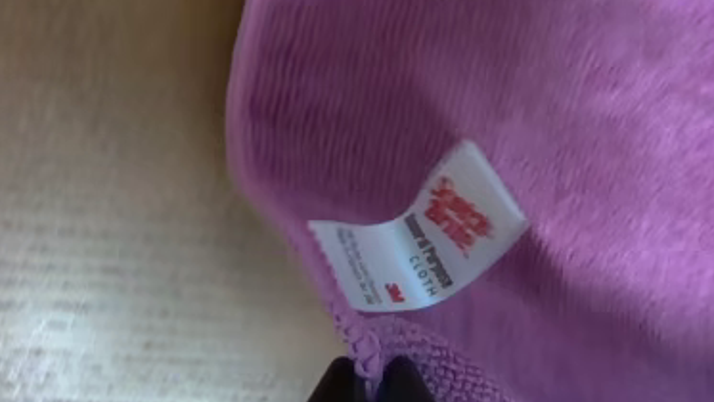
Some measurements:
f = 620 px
**Question:** What is the distance between the camera and point (691, 73)?
**Answer:** Approx. 15.5cm.

**Question:** Please determine how far apart point (676, 249) and point (464, 33) are.
**Answer:** Approx. 8.0cm.

**Question:** Point (464, 33) is how far from the camera?
**Answer:** Approx. 14.1cm.

**Question:** 6.7cm — is point (148, 391) closer than that to the camera? Yes or no?
**Answer:** No.

**Question:** distance camera point (676, 249)
**Answer:** Approx. 16.0cm.

**Question:** Where along the depth axis is point (513, 312), counting from the camera?
**Answer:** Approx. 15.4cm.

**Question:** Give me the range from the camera to point (621, 255).
**Answer:** Approx. 15.7cm.

**Question:** distance camera point (226, 6)
**Answer:** Approx. 13.9cm.

